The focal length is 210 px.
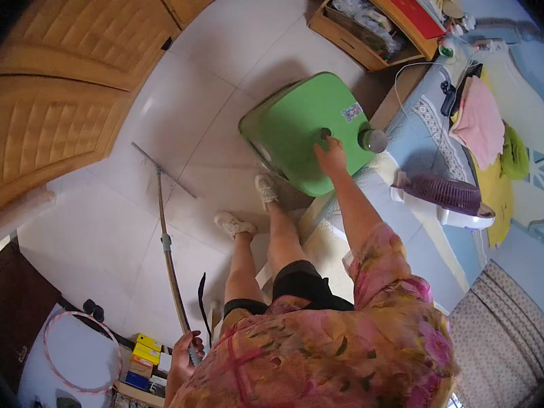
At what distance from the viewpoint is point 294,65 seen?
899mm

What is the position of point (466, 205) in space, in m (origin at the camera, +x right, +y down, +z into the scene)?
(0.556, -0.003, 0.399)

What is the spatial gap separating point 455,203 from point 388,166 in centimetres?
26.0

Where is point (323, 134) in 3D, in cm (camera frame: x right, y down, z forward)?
(14.4, -19.6, 55.4)

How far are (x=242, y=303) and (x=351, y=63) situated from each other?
123.0 cm

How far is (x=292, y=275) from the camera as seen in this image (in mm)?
534

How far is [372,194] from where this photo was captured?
2.135 ft

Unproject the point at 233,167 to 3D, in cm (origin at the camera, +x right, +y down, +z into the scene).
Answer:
(-19.0, -18.1, 100.6)

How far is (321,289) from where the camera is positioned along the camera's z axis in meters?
0.527

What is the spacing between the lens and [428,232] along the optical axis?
0.741 m

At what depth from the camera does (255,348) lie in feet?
0.657

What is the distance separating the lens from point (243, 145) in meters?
0.985

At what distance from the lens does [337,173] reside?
16.66 inches

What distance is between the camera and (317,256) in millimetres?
687

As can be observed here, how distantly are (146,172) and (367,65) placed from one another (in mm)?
1262

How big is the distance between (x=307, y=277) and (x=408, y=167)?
0.517 metres

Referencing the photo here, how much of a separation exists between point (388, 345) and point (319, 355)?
0.241 ft
